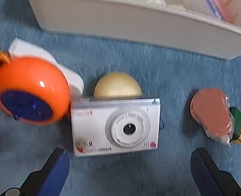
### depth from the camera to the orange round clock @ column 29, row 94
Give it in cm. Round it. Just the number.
16

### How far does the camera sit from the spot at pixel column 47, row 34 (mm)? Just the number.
240

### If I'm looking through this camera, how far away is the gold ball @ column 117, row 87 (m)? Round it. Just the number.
0.22

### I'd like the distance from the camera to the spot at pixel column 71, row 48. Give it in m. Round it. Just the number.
0.24

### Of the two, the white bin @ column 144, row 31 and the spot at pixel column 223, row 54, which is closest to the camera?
white bin @ column 144, row 31

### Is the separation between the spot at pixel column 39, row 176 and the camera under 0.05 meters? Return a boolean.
false

